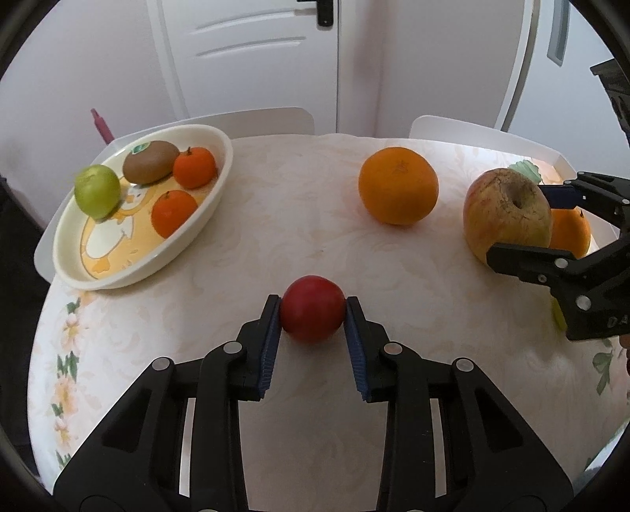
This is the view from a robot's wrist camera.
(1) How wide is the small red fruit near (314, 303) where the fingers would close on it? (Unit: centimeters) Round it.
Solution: 3 centimeters
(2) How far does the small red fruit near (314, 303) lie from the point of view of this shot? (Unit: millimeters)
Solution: 102 millimeters
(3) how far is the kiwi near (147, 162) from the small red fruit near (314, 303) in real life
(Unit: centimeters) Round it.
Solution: 20 centimeters
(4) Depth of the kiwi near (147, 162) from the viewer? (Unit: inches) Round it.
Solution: 7 inches
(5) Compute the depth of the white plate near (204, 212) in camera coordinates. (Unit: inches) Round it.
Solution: 6 inches
